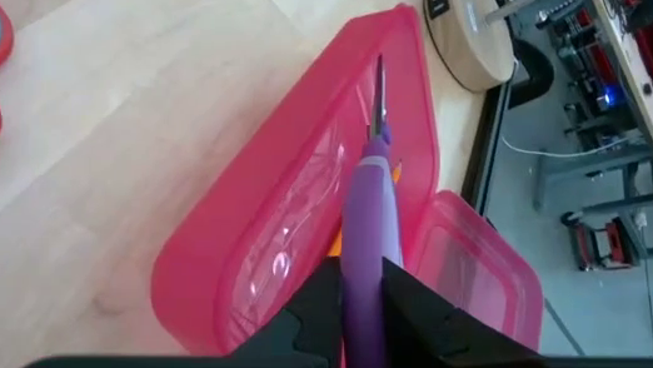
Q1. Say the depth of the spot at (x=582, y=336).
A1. Its depth is about 109.5 in.

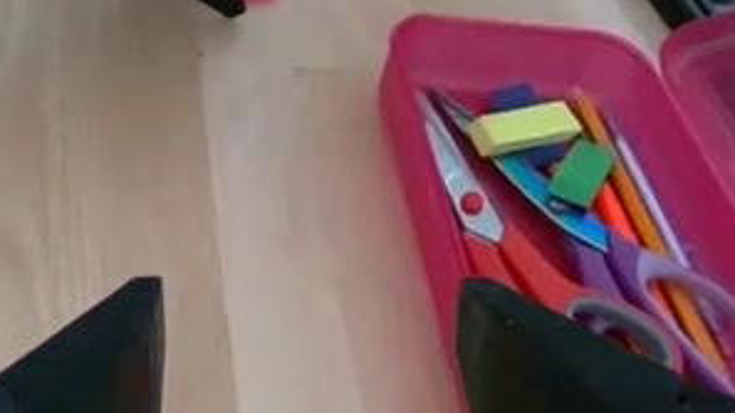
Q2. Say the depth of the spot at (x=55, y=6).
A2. Its depth is about 15.1 in.

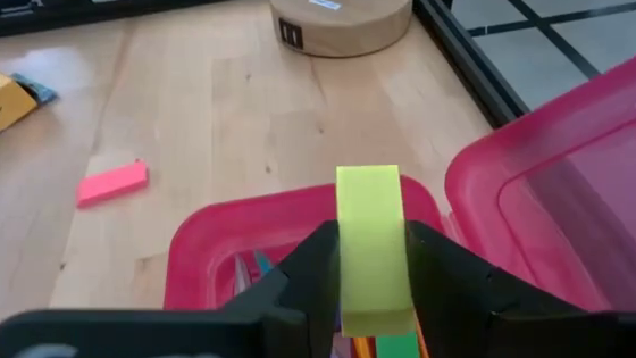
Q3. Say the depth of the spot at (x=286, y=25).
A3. Its depth is about 13.0 in.

